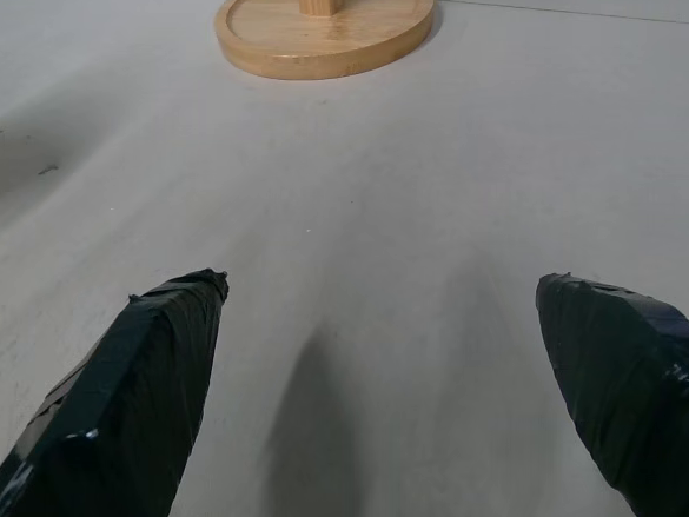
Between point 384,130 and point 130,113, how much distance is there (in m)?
0.129

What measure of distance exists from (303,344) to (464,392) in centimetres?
4.6

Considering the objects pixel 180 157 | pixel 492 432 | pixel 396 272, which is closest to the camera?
pixel 492 432

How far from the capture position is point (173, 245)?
0.163 m

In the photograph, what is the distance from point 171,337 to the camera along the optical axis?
72mm

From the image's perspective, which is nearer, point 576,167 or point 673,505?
point 673,505

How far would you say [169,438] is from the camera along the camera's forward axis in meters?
0.070

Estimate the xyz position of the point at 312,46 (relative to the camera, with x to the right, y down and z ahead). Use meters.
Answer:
(-0.017, -0.110, 0.238)

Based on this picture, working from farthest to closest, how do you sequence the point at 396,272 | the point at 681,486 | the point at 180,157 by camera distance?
the point at 180,157 > the point at 396,272 > the point at 681,486

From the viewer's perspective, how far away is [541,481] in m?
0.105

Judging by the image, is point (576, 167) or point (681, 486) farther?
point (576, 167)

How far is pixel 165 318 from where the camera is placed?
72 millimetres

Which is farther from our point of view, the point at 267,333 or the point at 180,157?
the point at 180,157

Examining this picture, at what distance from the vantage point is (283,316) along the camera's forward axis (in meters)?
0.140

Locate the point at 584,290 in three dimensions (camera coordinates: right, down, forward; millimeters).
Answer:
(43, 6, 85)

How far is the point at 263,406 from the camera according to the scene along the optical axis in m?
0.121

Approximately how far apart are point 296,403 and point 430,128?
0.130 metres

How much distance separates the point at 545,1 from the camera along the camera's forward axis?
0.888 feet

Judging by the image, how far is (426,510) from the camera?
10.3 cm

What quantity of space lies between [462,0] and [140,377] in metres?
0.300

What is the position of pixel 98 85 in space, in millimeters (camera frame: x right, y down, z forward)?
(-137, -96, 249)

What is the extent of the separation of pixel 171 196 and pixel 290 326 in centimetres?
8.2

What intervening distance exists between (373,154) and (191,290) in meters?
0.121
